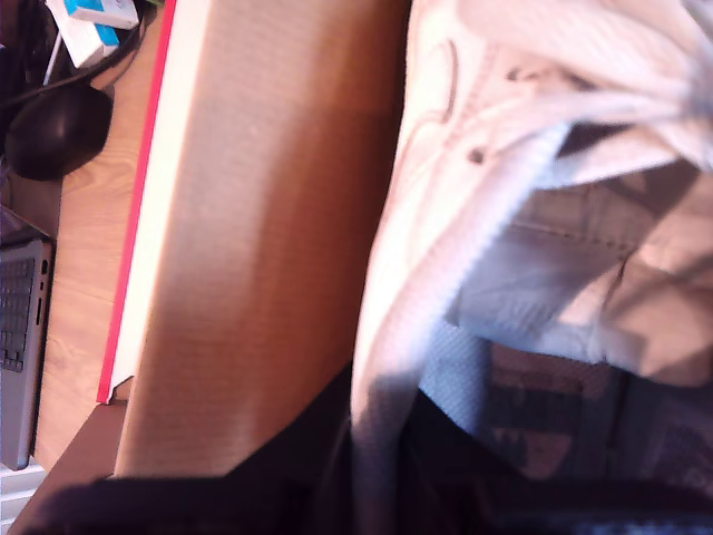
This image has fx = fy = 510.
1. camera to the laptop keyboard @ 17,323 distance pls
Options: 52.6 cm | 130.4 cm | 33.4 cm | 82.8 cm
52.6 cm
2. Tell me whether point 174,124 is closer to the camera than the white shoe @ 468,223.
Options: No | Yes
No
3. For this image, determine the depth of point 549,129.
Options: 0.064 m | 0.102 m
0.102 m
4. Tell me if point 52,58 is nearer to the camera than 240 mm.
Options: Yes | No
No
